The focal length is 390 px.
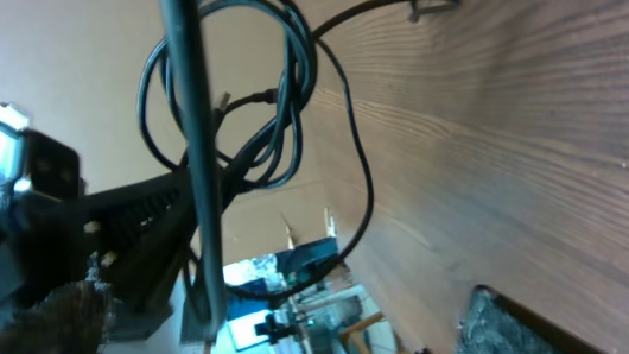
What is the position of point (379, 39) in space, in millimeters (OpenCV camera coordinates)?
(77, -164, 459)

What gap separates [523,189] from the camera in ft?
0.999

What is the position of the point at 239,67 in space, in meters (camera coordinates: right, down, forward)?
(-0.161, -0.234, 0.803)

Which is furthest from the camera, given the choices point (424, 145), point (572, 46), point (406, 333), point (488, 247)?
point (406, 333)

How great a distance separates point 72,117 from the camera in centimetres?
73.2

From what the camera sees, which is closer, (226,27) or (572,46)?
(572,46)

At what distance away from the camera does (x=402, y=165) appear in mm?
490

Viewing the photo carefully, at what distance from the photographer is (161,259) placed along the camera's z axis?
0.625 feet

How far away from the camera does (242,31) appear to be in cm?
78.8

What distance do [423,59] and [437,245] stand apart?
215mm

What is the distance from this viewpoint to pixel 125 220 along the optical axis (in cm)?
20.6

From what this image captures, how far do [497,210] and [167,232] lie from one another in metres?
0.275

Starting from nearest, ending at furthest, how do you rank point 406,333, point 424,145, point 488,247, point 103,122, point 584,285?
point 584,285 < point 488,247 < point 424,145 < point 406,333 < point 103,122

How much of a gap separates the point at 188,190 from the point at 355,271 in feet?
2.384

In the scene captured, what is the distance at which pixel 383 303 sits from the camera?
73.7 cm

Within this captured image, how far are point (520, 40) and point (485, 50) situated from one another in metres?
0.034

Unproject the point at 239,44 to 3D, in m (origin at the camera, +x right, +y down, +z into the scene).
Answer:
(-0.159, -0.279, 0.792)

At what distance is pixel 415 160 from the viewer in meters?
0.456

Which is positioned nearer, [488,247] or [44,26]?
[488,247]

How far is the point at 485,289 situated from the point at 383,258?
29.8cm

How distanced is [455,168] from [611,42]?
18.5cm

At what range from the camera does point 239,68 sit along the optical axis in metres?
0.804

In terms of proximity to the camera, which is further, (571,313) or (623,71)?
(571,313)
